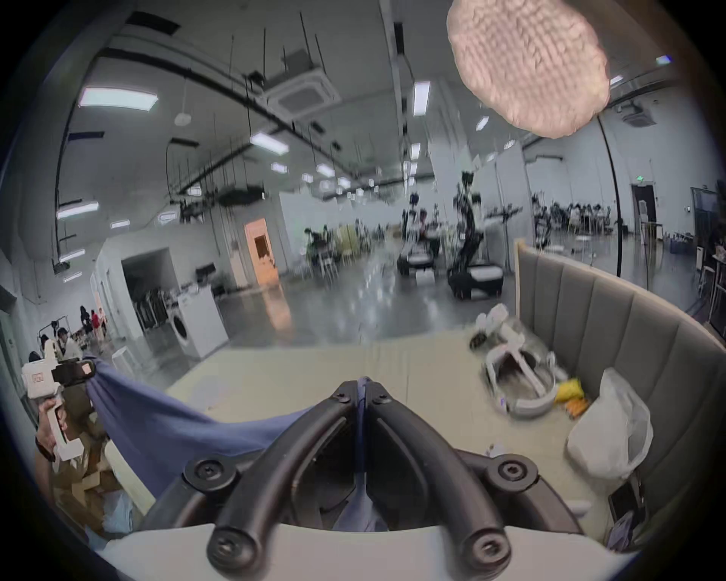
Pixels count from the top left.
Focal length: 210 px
The nearer to the camera, of pixel (306, 307) and pixel (361, 243), is pixel (306, 307).
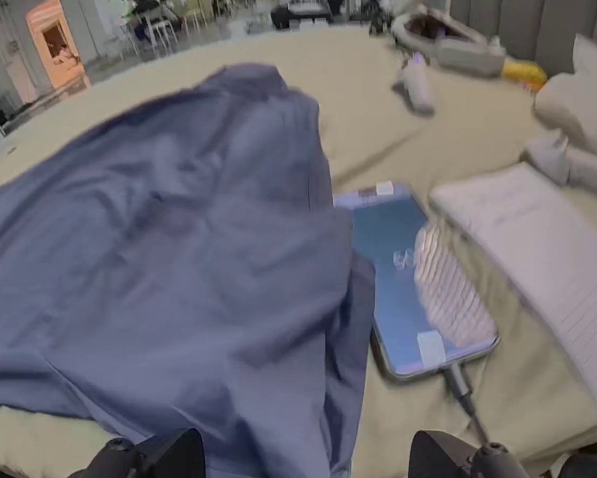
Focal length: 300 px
The nearer to the camera, of pixel (370, 63) and pixel (328, 403), is pixel (328, 403).
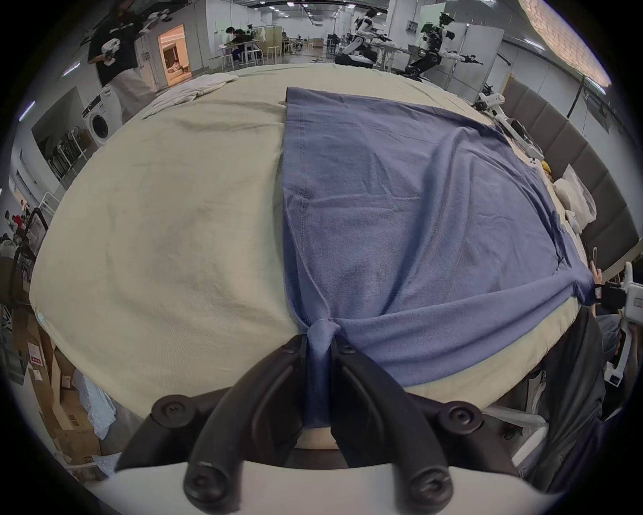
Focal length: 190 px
The nearer to the camera, of pixel (465, 181) and pixel (335, 211), is pixel (335, 211).
